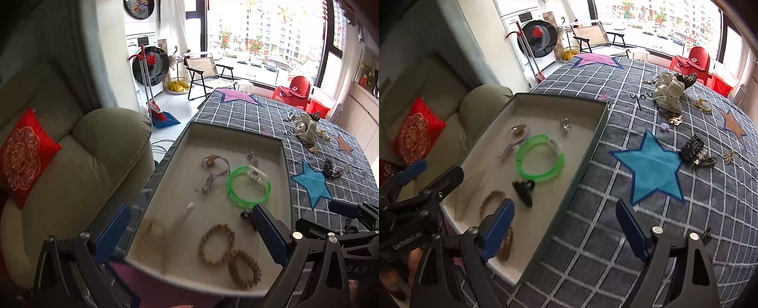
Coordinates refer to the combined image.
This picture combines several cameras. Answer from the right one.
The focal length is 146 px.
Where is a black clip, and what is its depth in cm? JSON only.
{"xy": [524, 190], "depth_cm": 18.3}
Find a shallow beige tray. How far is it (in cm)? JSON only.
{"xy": [597, 131], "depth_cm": 20.5}
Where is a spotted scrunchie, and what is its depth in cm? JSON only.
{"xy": [669, 93], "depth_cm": 20.5}
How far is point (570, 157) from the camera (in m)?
0.218
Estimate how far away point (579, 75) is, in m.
0.352
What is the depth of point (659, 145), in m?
0.201
